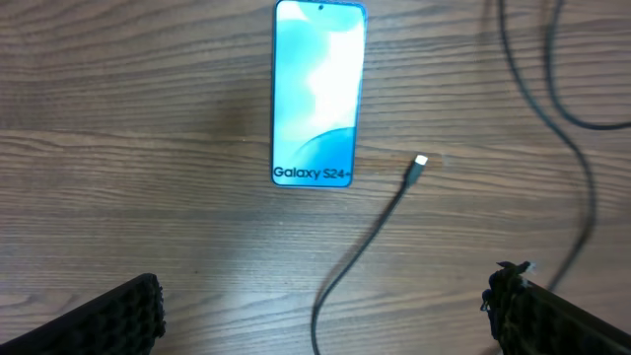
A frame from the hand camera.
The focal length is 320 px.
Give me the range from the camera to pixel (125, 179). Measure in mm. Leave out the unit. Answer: 292
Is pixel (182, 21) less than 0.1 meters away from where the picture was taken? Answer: nope
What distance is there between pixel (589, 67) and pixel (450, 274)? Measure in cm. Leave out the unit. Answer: 24.2
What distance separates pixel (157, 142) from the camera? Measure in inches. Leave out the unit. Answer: 11.2
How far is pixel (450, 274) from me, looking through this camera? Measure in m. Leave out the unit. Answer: 0.349
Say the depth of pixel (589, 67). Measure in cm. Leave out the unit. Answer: 29.9
